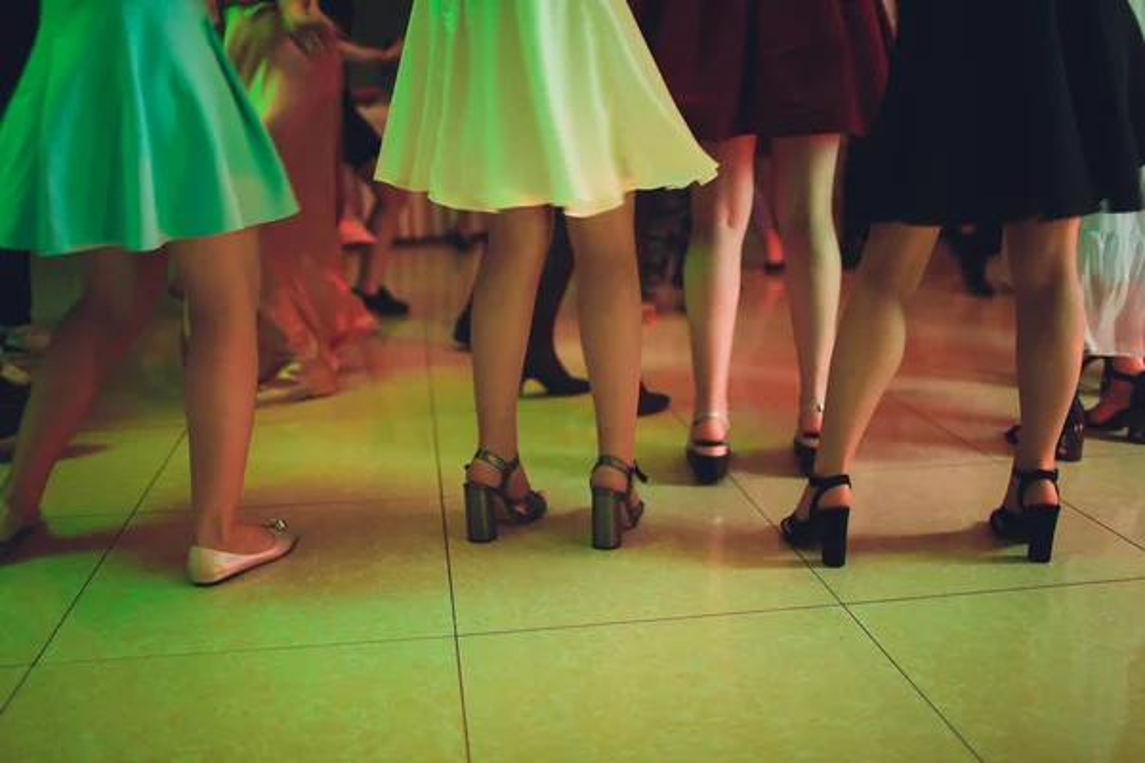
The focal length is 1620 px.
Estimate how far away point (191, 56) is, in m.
2.50
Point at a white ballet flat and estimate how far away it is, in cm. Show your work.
Location: (237, 561)
Edges: (189, 575), (296, 536)
Size in pixels = sqrt((296 - 189)^2 + (575 - 536)^2) = 114 px
Physical size: about 18.9 cm
Depth = focal length * physical size / size in pixels = 1620 * 18.9 / 114 = 268.6 cm
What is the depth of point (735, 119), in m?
2.95
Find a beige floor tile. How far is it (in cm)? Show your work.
Location: (277, 598)
Edges: (71, 613), (445, 567)
Size in pixels = sqrt((445 - 71)^2 + (613 - 567)^2) = 377 px
Physical size: about 62.1 cm
Depth = focal length * physical size / size in pixels = 1620 * 62.1 / 377 = 266.8 cm
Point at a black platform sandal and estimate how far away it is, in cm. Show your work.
Location: (615, 506)
Edges: (605, 550), (623, 462)
Size in pixels = sqrt((623 - 605)^2 + (550 - 462)^2) = 90 px
Physical size: about 15.5 cm
Depth = focal length * physical size / size in pixels = 1620 * 15.5 / 90 = 279.0 cm
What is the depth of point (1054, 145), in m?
2.50
